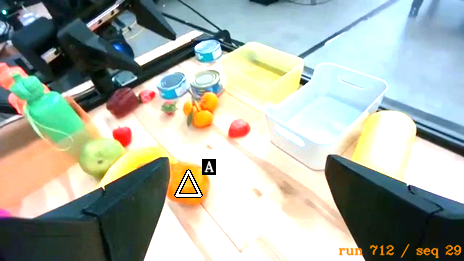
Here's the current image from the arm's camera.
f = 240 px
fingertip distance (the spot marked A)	268 millimeters.
